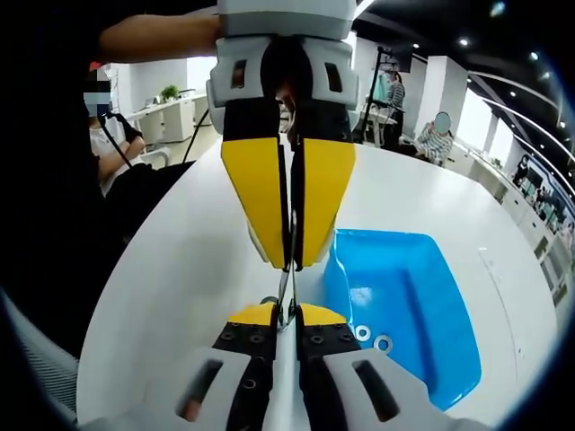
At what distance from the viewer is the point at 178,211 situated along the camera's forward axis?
0.238 metres

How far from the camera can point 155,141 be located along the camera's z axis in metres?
2.627

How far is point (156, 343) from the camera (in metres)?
0.107

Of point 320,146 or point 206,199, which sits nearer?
point 320,146

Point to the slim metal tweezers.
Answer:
(289,269)

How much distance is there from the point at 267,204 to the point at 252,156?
0.018 metres

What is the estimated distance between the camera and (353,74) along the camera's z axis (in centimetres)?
7.4

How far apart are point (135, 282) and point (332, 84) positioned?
0.238m

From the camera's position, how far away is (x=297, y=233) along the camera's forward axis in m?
0.068

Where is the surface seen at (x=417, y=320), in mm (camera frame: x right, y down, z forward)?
(130, 101, 138)

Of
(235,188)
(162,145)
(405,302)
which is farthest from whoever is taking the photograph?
(162,145)

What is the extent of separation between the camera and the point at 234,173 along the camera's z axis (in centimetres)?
6.2

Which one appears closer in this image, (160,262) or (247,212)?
(247,212)

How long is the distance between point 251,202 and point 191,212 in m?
0.213

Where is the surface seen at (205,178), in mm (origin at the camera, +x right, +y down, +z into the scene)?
(-148, -74, 311)

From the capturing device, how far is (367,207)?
28.3 cm

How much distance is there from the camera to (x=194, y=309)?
0.141 metres

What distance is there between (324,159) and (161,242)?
21.6cm
